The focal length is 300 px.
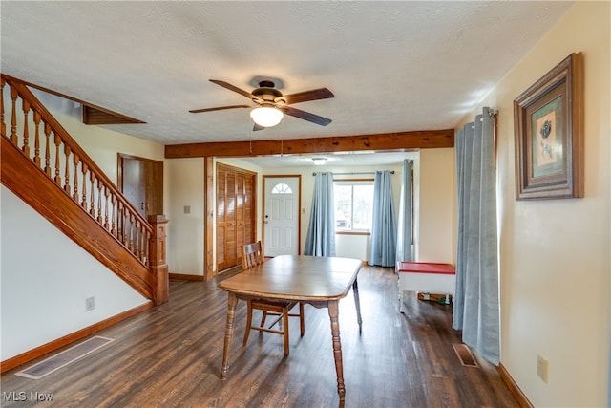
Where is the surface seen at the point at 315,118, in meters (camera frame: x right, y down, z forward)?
(0.08, -0.67, 2.33)

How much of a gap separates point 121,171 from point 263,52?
3137mm

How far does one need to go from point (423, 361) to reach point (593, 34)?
2305 millimetres

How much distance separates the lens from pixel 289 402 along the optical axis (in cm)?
189

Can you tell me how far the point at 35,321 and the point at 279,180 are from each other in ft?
15.9

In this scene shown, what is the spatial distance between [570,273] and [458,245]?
142 cm

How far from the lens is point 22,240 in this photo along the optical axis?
7.60 ft

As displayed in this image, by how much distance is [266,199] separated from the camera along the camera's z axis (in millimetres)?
6824

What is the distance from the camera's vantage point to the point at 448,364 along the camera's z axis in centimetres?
236

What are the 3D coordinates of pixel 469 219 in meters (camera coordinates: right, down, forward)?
(1.39, 0.13, 2.52)

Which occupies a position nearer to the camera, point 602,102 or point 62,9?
point 602,102

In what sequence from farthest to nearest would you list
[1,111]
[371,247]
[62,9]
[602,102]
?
[371,247] → [1,111] → [62,9] → [602,102]

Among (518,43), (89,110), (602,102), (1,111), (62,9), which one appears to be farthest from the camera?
(89,110)

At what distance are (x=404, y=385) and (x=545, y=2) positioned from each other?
7.71 ft

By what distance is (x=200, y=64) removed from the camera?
1998mm

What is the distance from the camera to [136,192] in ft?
13.9

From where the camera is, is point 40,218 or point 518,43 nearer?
point 518,43

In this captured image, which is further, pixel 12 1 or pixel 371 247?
pixel 371 247

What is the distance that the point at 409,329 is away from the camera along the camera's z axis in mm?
3010

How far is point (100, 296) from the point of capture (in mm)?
2971

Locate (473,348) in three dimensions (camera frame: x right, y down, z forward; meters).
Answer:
(1.40, 1.20, 2.47)

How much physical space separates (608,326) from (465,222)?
1583 mm

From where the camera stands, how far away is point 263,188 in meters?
6.84
